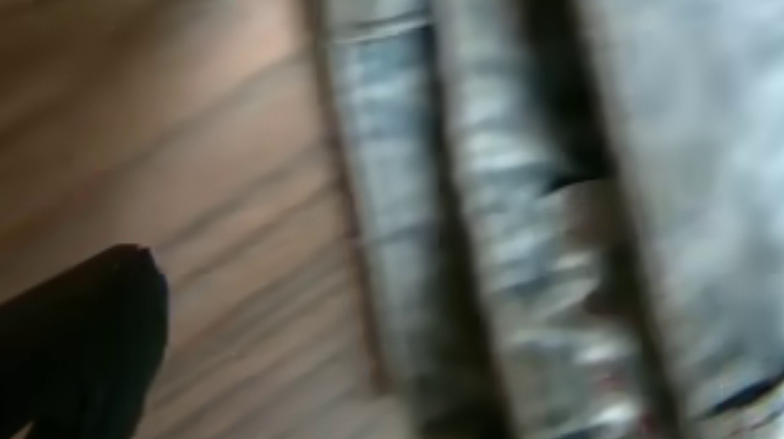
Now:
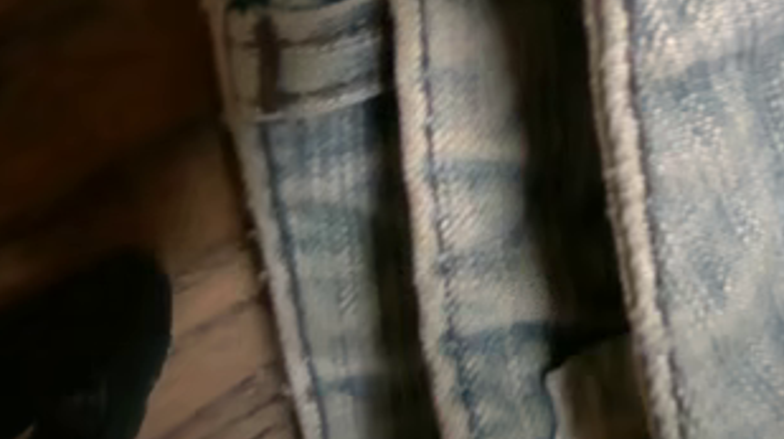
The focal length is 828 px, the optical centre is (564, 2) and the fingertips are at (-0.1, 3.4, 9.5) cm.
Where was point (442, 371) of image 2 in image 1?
[470, 193]
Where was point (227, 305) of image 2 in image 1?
[311, 192]
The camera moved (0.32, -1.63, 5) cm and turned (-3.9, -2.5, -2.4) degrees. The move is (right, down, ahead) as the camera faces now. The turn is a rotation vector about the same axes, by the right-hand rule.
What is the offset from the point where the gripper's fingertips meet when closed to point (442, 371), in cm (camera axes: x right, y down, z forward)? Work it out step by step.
Same point in image 1: (470, 193)
Lens distortion: small
With the camera's turn undone = (470, 193) rotated by (3.9, 2.5, 2.4) degrees = (501, 131)
Disparity in y = 131 - 371 = -240 px
Pixels from centre = 131 - 2 = 129 px
Depth = (focal length · move down - pixels from centre · move ahead) / disparity = (828 · (-1.63) - 129 · 5) / (-240) = (-1349.64 - 645) / (-240) = -1994.64 / (-240) = 8.3 cm
Right of the camera = (x - centre x) · depth / focal length = (442 - 564) · 8.3 / 828 = -1.2 cm
Down from the camera = (y - centre y) · depth / focal length = (371 - 2) · 8.3 / 828 = 3.7 cm
Offset = (right, down, depth) - fingertips = (-1.2, 3.7, 8.3) - (-0.1, 3.4, 9.5) = (-1.1, 0.3, -1.2) cm
Between the fingers? yes
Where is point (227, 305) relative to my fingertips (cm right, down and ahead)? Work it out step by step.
Same point in image 1: (311, 192)
Lens distortion: small
With the camera's turn undone = (311, 192) rotated by (3.9, 2.5, 2.4) degrees = (347, 122)
Disparity in y = 122 - 305 = -183 px
Pixels from centre = 122 - 2 = 120 px
Depth = (focal length · move down - pixels from centre · move ahead) / disparity = (828 · (-1.63) - 120 · 5) / (-183) = (-1349.64 - 600) / (-183) = -1949.64 / (-183) = 10.7 cm
Right of the camera = (x - centre x) · depth / focal length = (227 - 564) · 10.7 / 828 = -4.4 cm
Down from the camera = (y - centre y) · depth / focal length = (305 - 2) · 10.7 / 828 = 3.9 cm
Offset = (right, down, depth) - fingertips = (-4.4, 3.9, 10.7) - (-0.1, 3.4, 9.5) = (-4.3, 0.5, 1.2) cm
Between the fingers? maybe
